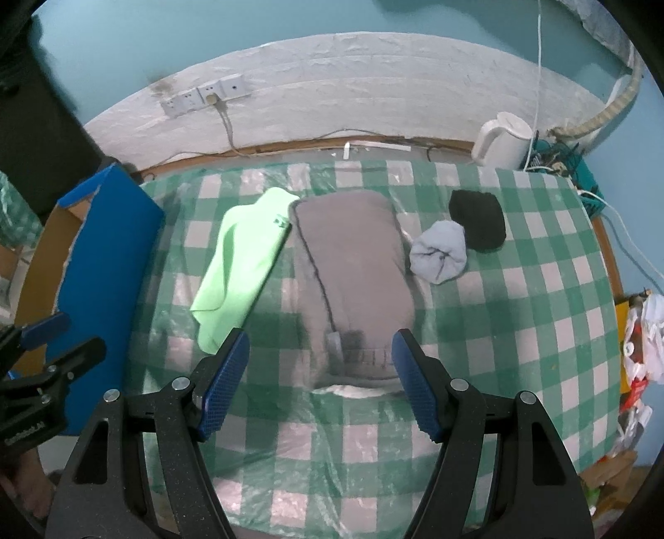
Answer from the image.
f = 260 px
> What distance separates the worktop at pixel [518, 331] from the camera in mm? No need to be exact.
202 millimetres
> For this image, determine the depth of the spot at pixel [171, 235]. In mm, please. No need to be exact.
278 millimetres
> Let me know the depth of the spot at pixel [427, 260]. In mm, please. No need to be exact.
223 millimetres
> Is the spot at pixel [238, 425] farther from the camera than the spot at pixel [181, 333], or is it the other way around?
the spot at pixel [181, 333]
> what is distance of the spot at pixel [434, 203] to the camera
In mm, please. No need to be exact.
263 millimetres
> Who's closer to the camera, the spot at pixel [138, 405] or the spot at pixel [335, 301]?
the spot at pixel [138, 405]
